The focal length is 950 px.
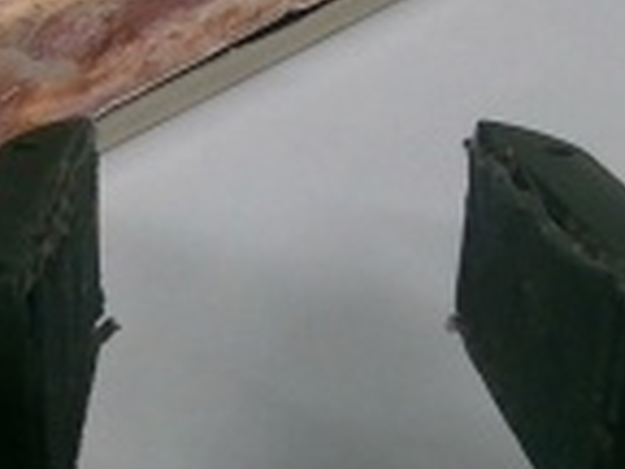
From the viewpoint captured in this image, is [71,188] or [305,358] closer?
[71,188]

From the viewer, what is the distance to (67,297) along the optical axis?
0.086 m

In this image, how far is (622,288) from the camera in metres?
0.074

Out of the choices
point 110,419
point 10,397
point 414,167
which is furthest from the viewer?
point 414,167

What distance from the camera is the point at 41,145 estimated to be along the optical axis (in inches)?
3.71

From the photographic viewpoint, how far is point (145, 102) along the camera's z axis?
153 millimetres

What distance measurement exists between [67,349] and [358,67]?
9.3cm

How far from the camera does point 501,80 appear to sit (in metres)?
0.161

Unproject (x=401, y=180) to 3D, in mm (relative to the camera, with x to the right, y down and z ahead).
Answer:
(13, -9, 150)

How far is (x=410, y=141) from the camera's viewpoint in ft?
0.507

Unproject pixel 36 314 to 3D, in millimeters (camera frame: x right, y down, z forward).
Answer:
(-22, 6, 74)

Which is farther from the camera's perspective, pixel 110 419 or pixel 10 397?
pixel 110 419

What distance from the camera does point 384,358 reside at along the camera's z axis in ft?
0.438

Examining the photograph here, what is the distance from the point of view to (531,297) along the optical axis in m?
0.088

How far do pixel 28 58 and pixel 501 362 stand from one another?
100 mm

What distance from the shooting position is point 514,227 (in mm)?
90

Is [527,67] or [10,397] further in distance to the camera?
[527,67]

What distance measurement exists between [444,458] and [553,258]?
0.164 ft

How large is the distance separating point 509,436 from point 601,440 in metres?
0.050

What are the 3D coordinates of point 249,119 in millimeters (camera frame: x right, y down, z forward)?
(-11, -19, 157)

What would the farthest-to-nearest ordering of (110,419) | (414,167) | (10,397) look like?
(414,167) > (110,419) > (10,397)
